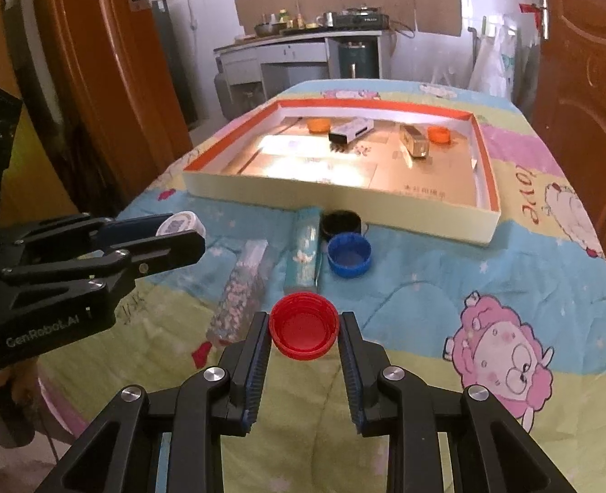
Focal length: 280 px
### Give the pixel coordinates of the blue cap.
(349, 255)

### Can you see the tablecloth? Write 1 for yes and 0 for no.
1

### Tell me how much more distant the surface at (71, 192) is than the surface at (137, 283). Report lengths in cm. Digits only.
4.0

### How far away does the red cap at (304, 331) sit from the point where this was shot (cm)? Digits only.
11.7

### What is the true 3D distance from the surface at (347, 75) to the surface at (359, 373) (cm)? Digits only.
190.4

